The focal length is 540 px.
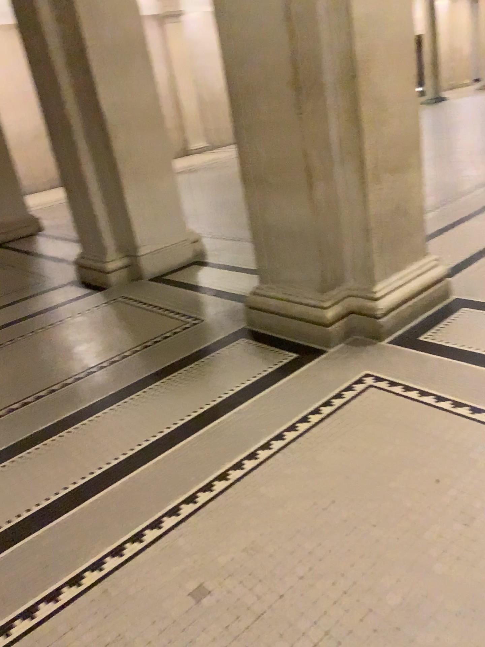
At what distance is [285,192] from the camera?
3023mm

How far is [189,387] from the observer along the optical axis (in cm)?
290

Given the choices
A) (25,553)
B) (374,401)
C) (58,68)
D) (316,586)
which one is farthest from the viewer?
(58,68)

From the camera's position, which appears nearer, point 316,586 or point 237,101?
point 316,586

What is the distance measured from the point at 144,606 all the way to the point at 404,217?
89.1 inches

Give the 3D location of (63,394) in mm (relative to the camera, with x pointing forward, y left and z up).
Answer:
(3072, 1019, -445)

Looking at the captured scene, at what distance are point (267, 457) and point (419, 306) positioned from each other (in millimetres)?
1490

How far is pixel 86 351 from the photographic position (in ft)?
11.8

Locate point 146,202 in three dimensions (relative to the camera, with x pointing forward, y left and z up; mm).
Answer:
(4953, 875, 1054)

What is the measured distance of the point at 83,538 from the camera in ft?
6.37

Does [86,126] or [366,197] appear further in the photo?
[86,126]

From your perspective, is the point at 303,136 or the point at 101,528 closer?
the point at 101,528

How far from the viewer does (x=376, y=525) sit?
5.80 ft

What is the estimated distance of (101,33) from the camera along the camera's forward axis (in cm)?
439

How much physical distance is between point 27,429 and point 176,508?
1140 millimetres

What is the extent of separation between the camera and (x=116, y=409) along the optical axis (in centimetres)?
281

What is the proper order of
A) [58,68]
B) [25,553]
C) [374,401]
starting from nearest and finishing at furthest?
[25,553] < [374,401] < [58,68]

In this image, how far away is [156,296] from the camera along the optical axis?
4453mm

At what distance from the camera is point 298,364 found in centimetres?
292

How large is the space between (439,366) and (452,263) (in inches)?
32.1

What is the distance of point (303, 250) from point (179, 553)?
1.79 m

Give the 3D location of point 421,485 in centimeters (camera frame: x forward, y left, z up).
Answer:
(191, -64, -60)

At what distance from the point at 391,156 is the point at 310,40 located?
71 cm
